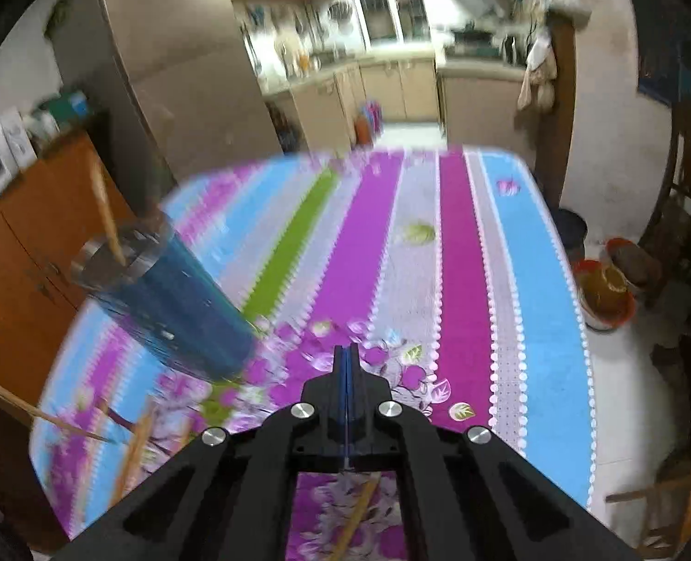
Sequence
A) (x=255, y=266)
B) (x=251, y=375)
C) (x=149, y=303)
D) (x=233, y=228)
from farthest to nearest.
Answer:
1. (x=233, y=228)
2. (x=255, y=266)
3. (x=251, y=375)
4. (x=149, y=303)

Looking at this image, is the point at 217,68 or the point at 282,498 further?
the point at 217,68

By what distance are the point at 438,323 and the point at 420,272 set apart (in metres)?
0.060

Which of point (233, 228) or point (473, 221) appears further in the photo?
point (233, 228)

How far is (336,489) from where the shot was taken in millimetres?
153

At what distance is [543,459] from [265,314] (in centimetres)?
27.3

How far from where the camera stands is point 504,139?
3.847 ft

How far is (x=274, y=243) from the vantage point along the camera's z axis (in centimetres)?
34.5

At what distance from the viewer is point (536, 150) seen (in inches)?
44.60

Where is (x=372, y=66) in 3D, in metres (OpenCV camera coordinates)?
(0.260, -2.119, 2.198)

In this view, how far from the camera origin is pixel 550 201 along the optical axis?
3.676 feet

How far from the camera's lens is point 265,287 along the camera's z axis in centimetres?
29.6

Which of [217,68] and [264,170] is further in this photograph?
[217,68]

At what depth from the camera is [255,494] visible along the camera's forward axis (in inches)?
1.84

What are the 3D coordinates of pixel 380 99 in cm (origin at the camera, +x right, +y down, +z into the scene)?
(35.7, -184.4, 244.8)

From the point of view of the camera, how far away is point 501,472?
54 millimetres

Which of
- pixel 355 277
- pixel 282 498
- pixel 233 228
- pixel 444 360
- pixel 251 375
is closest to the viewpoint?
pixel 282 498

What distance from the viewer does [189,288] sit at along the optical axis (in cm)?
17.0

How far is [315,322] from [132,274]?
161mm

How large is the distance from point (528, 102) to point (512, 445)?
1.347 metres

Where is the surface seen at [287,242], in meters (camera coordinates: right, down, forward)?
(-0.071, -0.047, 0.341)

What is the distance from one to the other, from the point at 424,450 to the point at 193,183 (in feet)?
2.427

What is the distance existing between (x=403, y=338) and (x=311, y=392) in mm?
141
